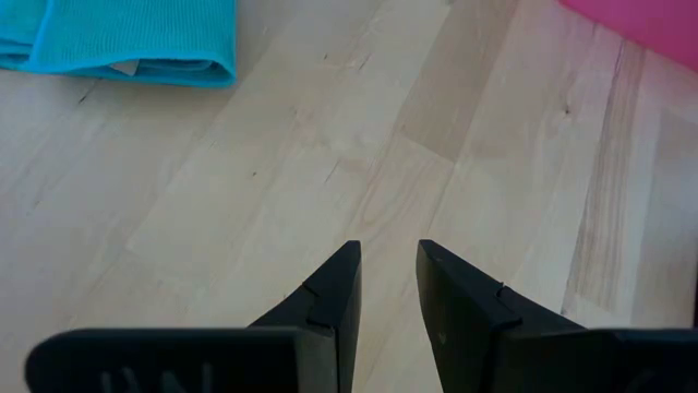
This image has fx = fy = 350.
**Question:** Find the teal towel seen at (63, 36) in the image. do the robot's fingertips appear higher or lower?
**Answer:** lower

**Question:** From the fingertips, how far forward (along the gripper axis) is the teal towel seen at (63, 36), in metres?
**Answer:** 0.11

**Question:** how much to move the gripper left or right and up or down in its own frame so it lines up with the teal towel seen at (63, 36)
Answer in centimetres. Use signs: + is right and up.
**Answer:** [-16, 7]

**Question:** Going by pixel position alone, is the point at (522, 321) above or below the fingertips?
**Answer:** below

